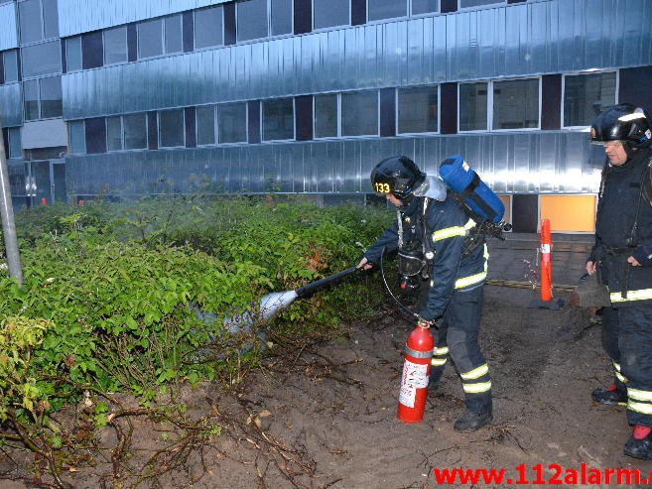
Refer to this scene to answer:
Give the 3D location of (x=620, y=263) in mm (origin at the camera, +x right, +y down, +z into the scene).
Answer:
(2042, 131, 3974)

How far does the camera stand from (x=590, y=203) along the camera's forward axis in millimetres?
14564

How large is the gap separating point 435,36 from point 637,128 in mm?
12237

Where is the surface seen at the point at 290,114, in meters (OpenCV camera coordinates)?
(-1.11, -4.04, 17.66)

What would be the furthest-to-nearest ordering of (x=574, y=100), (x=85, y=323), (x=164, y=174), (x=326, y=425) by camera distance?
(x=164, y=174), (x=574, y=100), (x=326, y=425), (x=85, y=323)

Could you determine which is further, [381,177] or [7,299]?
[381,177]

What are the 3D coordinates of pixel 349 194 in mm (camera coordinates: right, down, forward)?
(712, -1487, 17074)

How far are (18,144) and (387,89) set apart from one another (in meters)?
18.3

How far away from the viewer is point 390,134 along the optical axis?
16105 mm

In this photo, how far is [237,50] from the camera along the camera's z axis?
18150mm

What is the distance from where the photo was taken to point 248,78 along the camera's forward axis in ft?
59.4

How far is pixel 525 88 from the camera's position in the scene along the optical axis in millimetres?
14478

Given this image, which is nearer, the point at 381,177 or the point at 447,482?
the point at 447,482

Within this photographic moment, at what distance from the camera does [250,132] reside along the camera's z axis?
60.5ft

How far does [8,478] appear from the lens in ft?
10.7

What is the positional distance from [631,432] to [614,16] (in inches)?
474

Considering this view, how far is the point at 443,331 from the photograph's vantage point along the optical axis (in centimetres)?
478

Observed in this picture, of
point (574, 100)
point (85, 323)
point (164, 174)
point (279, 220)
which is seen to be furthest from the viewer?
point (164, 174)

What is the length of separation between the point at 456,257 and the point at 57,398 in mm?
2738

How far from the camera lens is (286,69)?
1738cm

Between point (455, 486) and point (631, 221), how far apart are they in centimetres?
214

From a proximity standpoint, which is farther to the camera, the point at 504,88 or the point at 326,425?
the point at 504,88

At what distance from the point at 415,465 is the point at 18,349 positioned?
2467 mm
